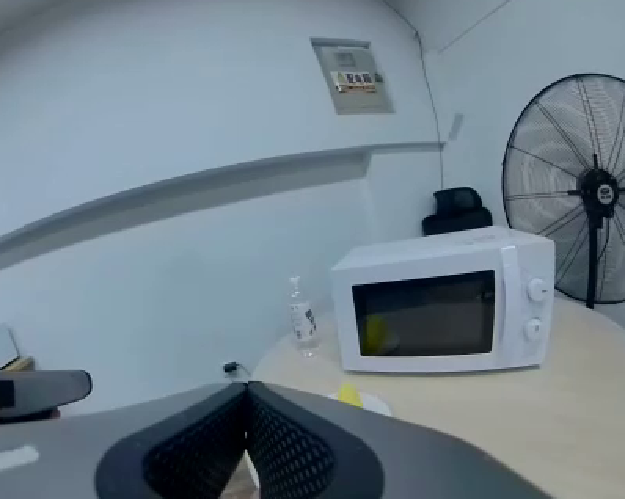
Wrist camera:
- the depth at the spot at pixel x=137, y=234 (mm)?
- 1036 millimeters.
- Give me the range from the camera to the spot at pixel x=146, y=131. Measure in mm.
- 926 millimeters.
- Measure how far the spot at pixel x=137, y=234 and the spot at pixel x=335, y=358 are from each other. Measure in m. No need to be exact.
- 1.14 meters.
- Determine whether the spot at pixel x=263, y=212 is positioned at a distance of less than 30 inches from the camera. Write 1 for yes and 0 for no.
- 0
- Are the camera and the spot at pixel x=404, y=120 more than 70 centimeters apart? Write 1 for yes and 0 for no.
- 1
